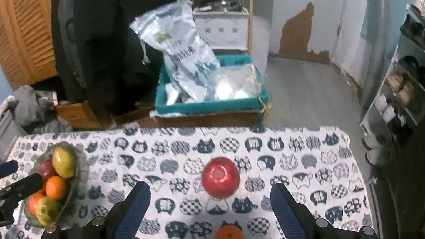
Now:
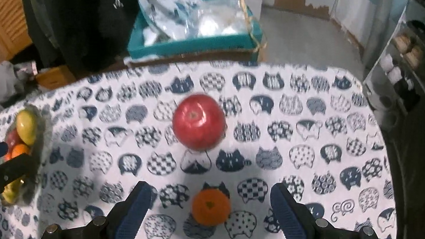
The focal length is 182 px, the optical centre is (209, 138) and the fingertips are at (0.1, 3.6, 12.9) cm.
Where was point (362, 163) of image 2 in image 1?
[344, 203]
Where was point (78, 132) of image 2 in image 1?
[119, 176]
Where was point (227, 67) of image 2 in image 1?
[240, 132]
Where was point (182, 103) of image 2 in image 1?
[210, 164]
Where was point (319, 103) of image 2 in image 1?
[311, 158]
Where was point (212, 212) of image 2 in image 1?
out of view
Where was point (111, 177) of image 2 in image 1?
[150, 215]
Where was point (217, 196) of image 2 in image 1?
[233, 229]
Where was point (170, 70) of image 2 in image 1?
[196, 133]
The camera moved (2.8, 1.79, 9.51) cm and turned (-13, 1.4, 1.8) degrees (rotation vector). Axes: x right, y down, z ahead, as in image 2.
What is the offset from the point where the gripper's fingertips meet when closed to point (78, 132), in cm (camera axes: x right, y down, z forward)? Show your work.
In image 1: (119, 176)
Lens distortion: too large to triangulate
Depth by eye ≈ 25.4 cm
Right of the camera ≈ -22.6 cm
Down from the camera ≈ -1.0 cm
Offset = (right, down, depth) - fingertips = (-22.6, -1.0, 25.4) - (0.1, 3.6, 12.9) = (-22.7, -4.6, 12.5) cm
Would the fingertips close on that exact spot? no
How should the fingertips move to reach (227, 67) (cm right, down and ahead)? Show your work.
In image 1: (240, 132)
Lens distortion: too large to triangulate
Depth by eye ≈ 29.5 cm
Right of the camera ≈ 3.0 cm
Down from the camera ≈ -12.2 cm
Offset = (right, down, depth) - fingertips = (3.0, -12.2, 29.5) - (0.1, 3.6, 12.9) = (2.9, -15.8, 16.6) cm
Would the fingertips close on that exact spot? no
